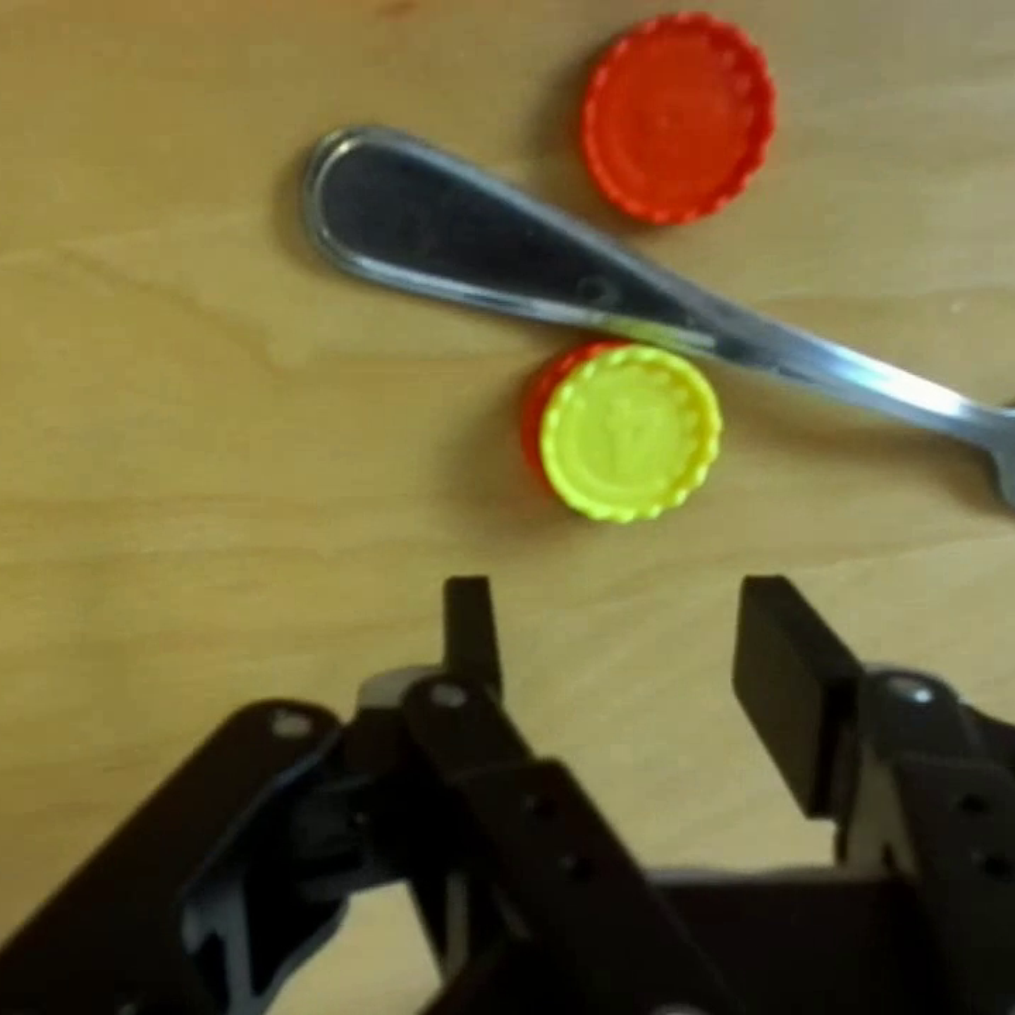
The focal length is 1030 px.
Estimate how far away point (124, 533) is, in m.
0.196
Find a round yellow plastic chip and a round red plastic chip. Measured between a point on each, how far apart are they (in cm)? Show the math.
Round yellow plastic chip: pixel (633, 425), depth ≈ 18.4 cm
Round red plastic chip: pixel (677, 114), depth ≈ 16.8 cm
Difference in the image plane ≈ 4.9 cm
Depth difference = 18.4 - 16.8 = 1.6 cm
Distance = sqrt(difference in the image plane^2 + depth difference^2) = sqrt(4.9^2 + 1.6^2) = 5.2 cm
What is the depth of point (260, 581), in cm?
20.2
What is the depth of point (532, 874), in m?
0.088
